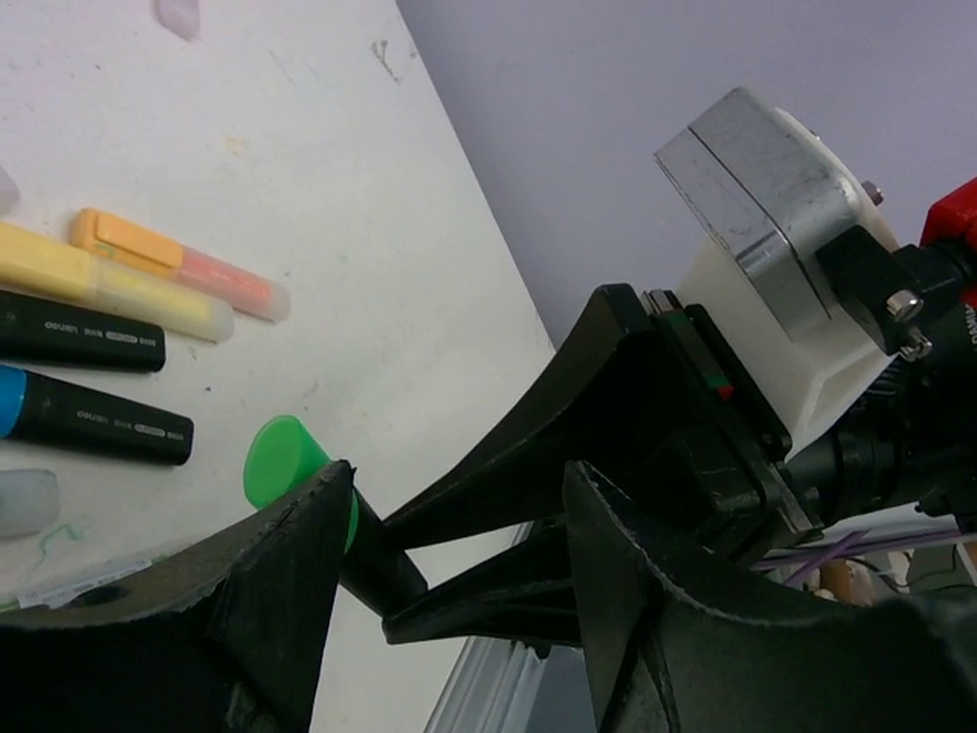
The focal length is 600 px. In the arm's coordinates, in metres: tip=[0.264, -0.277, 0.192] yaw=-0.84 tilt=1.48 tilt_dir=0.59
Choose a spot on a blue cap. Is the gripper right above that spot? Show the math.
Blue cap: at (11, 377)
Going straight down, the gripper lands at: (465, 469)
Gap right in the picture ≈ -0.057 m
Gap up in the picture ≈ 0.058 m
Picture right, in the arm's axes = (cos(yaw), sin(yaw)) = (cos(-0.84), sin(-0.84)) = (0.667, -0.745)
Picture up, in the arm's axes = (-sin(yaw), cos(yaw)) = (0.745, 0.667)
Move = gap right × picture right + gap up × picture up = -0.057 × (0.667, -0.745) + 0.058 × (0.745, 0.667) = (0.005, 0.081) m
Target = tip + move = (0.264, -0.277) + (0.005, 0.081) = (0.269, -0.196) m
Length of the move = √(0.005² + 0.081²) = 0.081 m
Lined up (within 0.02 m)? 0.081 ≥ 0.02, so no
